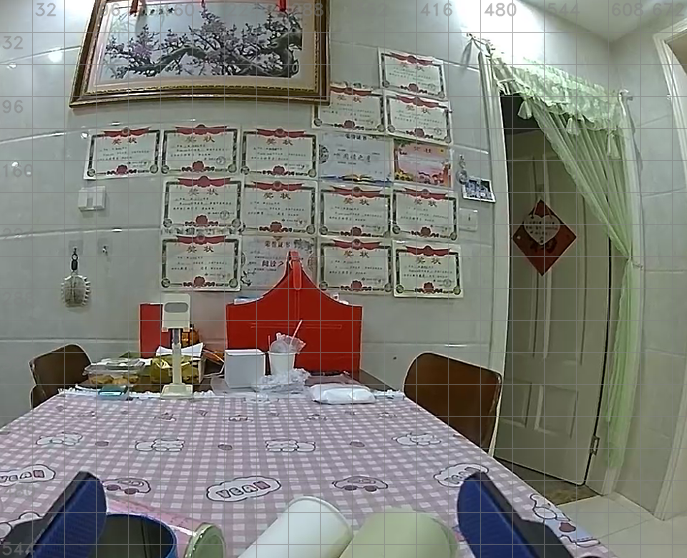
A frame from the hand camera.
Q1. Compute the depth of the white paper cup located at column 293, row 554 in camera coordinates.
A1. Roughly 0.28 m

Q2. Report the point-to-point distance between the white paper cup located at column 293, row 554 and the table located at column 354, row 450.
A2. Roughly 0.39 m

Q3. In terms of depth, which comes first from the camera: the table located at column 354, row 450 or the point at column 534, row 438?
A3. The table located at column 354, row 450

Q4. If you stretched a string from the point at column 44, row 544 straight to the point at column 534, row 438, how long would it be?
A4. Roughly 2.71 m

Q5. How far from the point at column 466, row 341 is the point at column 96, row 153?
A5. Roughly 1.57 m

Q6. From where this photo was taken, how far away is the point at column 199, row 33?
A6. Roughly 1.48 m

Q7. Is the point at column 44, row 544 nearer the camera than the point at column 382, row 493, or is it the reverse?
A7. The point at column 44, row 544

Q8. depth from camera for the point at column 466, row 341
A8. Roughly 1.69 m

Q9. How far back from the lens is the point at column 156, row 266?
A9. Roughly 1.44 m

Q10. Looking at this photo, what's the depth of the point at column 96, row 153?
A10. Roughly 1.40 m

